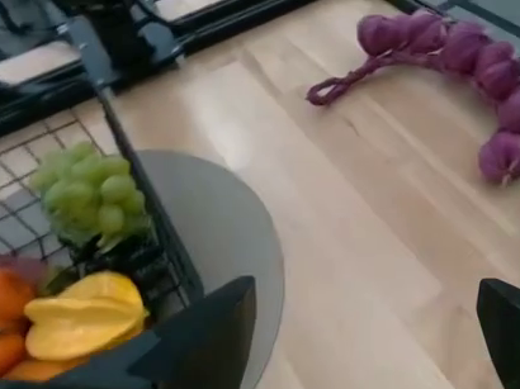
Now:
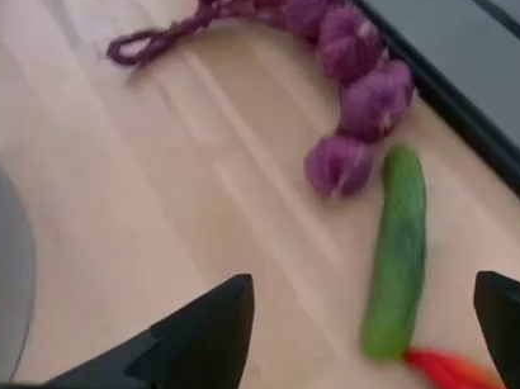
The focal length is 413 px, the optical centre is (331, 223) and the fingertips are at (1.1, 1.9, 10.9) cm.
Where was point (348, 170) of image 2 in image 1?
[517, 157]
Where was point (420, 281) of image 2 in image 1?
out of view
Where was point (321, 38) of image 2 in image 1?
[479, 66]
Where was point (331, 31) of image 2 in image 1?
[489, 58]
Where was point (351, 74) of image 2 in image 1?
[508, 88]
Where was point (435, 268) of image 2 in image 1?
out of view
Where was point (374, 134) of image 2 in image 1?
out of view
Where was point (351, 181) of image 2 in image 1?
[519, 167]
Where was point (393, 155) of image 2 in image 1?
out of view
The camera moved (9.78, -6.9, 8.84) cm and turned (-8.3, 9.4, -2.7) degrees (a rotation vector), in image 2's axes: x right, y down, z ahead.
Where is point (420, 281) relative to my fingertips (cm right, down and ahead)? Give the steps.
In image 1: out of view, so can't triangulate
Depth ≈ 27.2 cm
Right of the camera = (x − centre x) × depth ÷ focal length = (420 − 331) × 27.2 ÷ 413 = 5.9 cm
Down from the camera = (y − centre y) × depth ÷ focal length = (281 − 223) × 27.2 ÷ 413 = 3.8 cm
Offset = (right, down, depth) − fingertips = (5.9, 3.8, 27.2) − (1.1, 1.9, 10.9) = (4.8, 1.9, 16.3) cm
Between the fingers? no
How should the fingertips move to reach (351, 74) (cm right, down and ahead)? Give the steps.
In image 1: (508, 88)
Lens distortion: small
With the camera's turn undone = (508, 88) rotated by (8.3, -9.4, 2.7) degrees = (447, 35)
Parallax in x = 447 − 351 = 96 px
Pixels from centre = 447 − 331 = 116 px
Depth = (focal length × move right − pixels from centre × move ahead) ÷ parallax = (413 × 9.78 − 116 × 8.84) ÷ 96 = (4039.14 − 1025.44) ÷ 96 = 3013.7 ÷ 96 = 31.4 cm
Right of the camera = (x − centre x) × depth ÷ focal length = (351 − 331) × 31.4 ÷ 413 = 1.5 cm
Down from the camera = (y − centre y) × depth ÷ focal length = (74 − 223) × 31.4 ÷ 413 = -11.3 cm
Offset = (right, down, depth) − fingertips = (1.5, -11.3, 31.4) − (1.1, 1.9, 10.9) = (0.4, -13.2, 20.5) cm
Between the fingers? no
